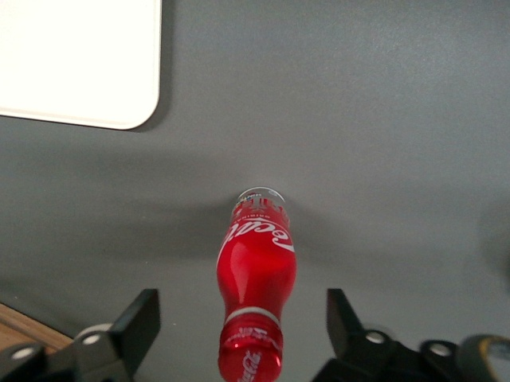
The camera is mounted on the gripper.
**Question:** Does the right half of the photo contain more or less of the pale tray at pixel (88, 64) than the left half?
**Answer:** less

**Question:** The pale tray at pixel (88, 64) lands on which side, left or right, if the image is flipped side-to-side?
**Answer:** right

